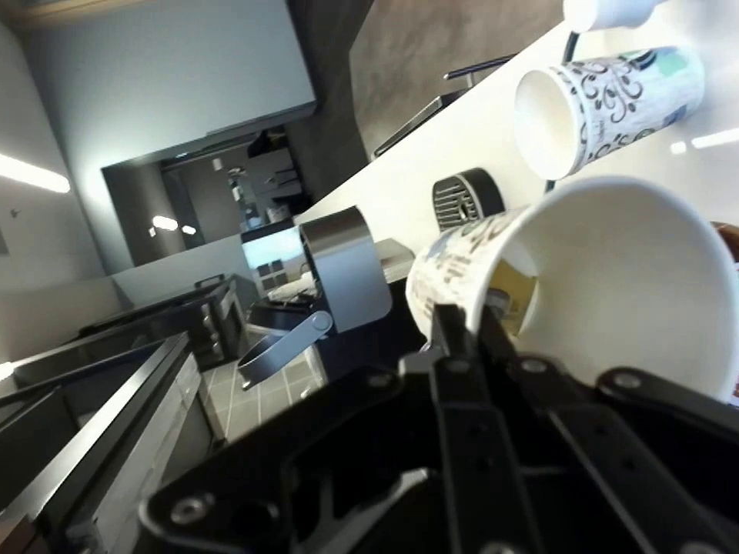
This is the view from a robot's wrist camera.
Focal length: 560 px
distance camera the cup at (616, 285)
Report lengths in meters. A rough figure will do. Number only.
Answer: 0.21
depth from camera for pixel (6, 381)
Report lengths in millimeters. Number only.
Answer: 1891
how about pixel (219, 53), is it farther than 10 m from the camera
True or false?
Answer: false
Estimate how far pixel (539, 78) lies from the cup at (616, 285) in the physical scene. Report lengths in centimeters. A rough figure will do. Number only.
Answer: 27
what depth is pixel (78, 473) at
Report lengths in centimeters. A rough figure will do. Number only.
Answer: 54
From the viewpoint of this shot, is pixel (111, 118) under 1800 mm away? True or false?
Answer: false
